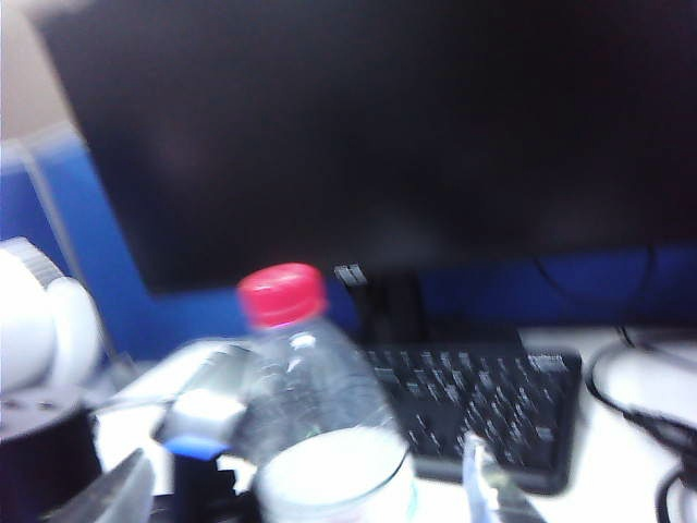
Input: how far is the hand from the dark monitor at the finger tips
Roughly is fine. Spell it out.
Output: Three hundred sixty-four millimetres
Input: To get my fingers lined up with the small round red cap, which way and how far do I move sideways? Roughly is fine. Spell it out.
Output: Left by nineteen millimetres
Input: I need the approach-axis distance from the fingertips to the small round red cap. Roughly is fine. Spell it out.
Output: Ninety millimetres
